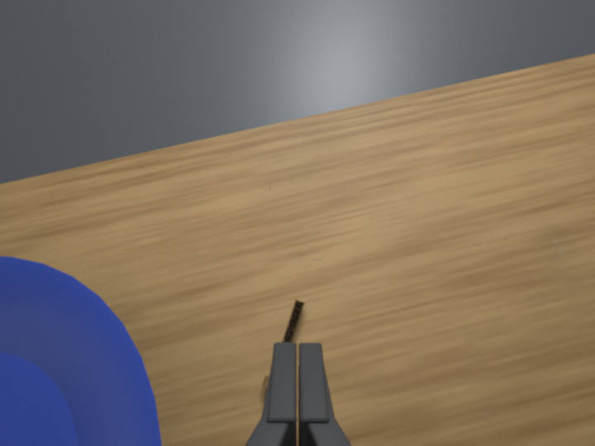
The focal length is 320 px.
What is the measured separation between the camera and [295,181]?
6.67 inches

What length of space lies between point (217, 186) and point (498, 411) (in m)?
0.16

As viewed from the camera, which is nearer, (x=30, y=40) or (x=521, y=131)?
(x=521, y=131)

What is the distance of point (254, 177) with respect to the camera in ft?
0.56

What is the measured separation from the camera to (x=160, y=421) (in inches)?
5.20

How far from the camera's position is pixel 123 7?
22.7cm

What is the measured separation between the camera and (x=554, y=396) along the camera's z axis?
0.422ft

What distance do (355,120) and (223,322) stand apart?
130mm

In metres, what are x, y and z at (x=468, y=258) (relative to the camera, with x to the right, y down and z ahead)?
(0.082, 0.017, 0.150)

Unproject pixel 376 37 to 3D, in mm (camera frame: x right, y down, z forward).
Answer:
(51, -121, 205)

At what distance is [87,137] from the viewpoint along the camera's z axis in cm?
18.8

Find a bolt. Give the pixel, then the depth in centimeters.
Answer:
(289,329), 13.7 centimeters

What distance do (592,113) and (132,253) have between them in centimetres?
26.0

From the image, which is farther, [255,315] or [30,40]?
[30,40]

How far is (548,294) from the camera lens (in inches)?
5.63

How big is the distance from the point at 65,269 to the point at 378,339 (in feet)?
0.51

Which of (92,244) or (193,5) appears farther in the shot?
(193,5)

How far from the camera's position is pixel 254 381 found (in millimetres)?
136
